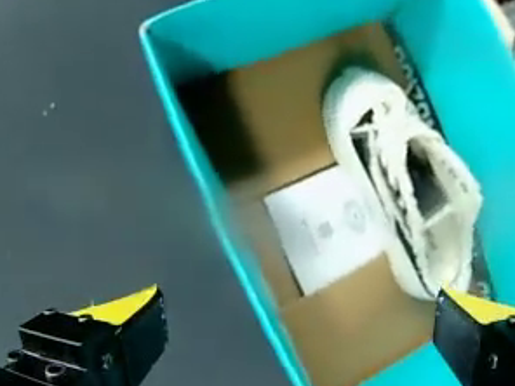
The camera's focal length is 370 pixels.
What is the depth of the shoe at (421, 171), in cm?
35.0
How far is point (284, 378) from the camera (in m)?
0.360
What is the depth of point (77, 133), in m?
0.335
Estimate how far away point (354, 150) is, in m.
0.364
